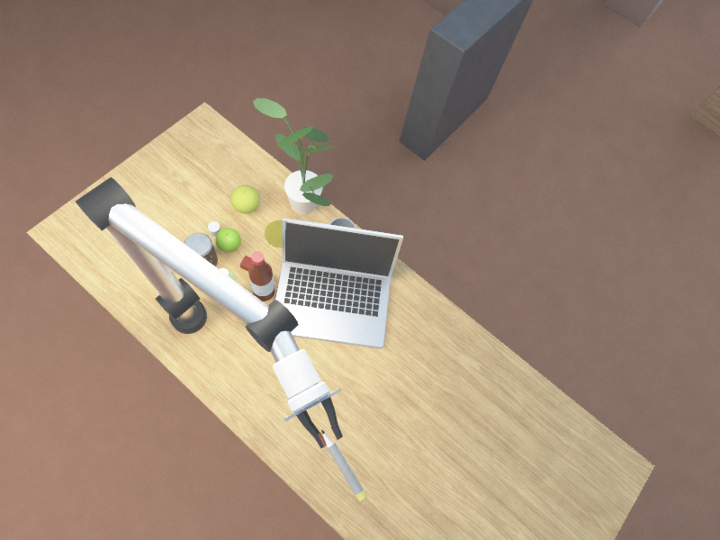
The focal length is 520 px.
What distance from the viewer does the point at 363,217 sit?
2.572 meters

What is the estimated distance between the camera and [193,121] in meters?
1.666

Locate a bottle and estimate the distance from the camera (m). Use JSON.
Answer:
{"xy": [261, 277], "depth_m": 1.313}

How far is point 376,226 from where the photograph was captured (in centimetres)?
255.9

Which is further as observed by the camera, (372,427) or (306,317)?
(306,317)

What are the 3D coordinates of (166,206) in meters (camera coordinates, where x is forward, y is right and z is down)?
(1.537, -0.568, -0.187)

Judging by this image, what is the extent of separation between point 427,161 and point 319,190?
1.375 m

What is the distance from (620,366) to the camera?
7.864 feet

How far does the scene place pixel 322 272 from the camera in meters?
1.492

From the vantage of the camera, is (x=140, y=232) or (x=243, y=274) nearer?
(x=140, y=232)

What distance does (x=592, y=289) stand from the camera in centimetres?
254.2

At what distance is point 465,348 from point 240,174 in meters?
0.851

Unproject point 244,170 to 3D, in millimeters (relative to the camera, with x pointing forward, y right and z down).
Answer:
(1613, -357, -307)

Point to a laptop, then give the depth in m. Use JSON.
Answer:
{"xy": [337, 281], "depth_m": 1.484}

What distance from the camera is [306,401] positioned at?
969 millimetres

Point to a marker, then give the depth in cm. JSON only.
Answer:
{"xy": [345, 468], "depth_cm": 97.9}

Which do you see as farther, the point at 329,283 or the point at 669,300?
the point at 669,300

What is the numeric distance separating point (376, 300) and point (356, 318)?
0.078 meters

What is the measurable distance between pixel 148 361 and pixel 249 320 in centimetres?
139.0

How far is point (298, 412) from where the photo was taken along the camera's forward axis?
1.000 meters
